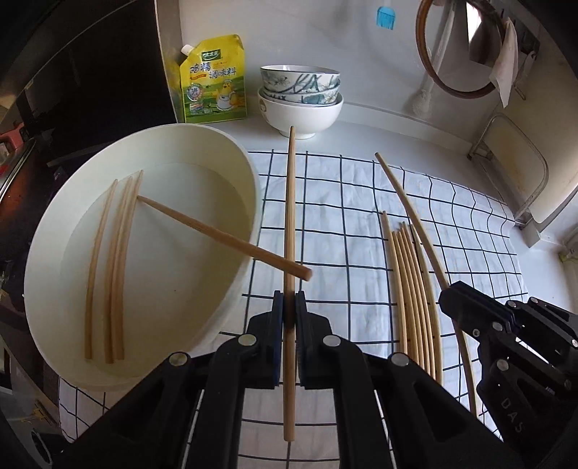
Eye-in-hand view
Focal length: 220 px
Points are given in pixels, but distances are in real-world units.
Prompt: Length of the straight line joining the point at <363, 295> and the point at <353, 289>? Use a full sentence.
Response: The distance of the point at <363, 295> from the point at <353, 289> is about 0.5 inches.

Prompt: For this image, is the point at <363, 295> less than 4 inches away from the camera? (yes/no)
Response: No

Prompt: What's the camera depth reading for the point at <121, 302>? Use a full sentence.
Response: The camera sees the point at <121, 302> at a depth of 6.3 inches.

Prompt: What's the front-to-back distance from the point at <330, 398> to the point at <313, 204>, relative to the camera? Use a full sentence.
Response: Depth-wise, the point at <313, 204> exceeds the point at <330, 398> by 4.2 inches.

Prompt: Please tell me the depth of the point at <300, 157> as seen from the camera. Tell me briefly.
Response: The point at <300, 157> is at a depth of 11.2 inches.

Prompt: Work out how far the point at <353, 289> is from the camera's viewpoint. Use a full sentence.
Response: In camera coordinates, the point at <353, 289> has a depth of 8.2 inches.

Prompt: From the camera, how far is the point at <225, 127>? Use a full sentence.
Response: The camera is separated from the point at <225, 127> by 14.0 inches.

